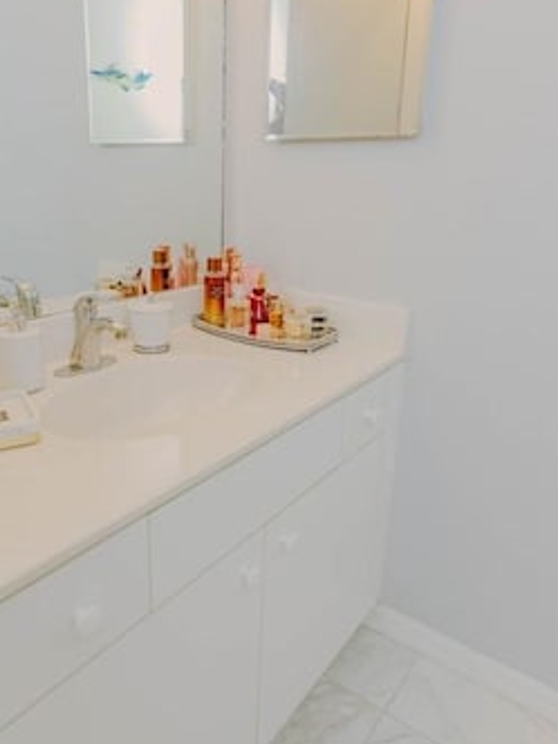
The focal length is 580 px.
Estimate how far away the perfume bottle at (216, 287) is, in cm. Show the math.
Endpoints: (215, 255), (214, 324)
Physical span: about 17.5 cm
Apparent span = sqrt((215 - 214)^2 + (324 - 255)^2) = 69 px
Depth = focal length * physical span / apparent span = 580 * 17.5 / 69 = 147.1 cm
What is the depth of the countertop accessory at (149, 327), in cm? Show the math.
Endpoints: (149, 301), (149, 353)
Physical span: about 11.7 cm
Apparent span = 353 - 301 = 52 px
Depth = focal length * physical span / apparent span = 580 * 11.7 / 52 = 130.5 cm
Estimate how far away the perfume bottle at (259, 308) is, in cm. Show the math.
Endpoints: (258, 272), (259, 335)
Physical span: about 15.1 cm
Apparent span = sqrt((259 - 258)^2 + (335 - 272)^2) = 63 px
Depth = focal length * physical span / apparent span = 580 * 15.1 / 63 = 139.0 cm
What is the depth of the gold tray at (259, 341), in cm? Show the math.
Endpoints: (194, 328), (338, 338)
Physical span: about 33.4 cm
Apparent span = sqrt((338 - 194)^2 + (338 - 328)^2) = 144 px
Depth = focal length * physical span / apparent span = 580 * 33.4 / 144 = 134.5 cm
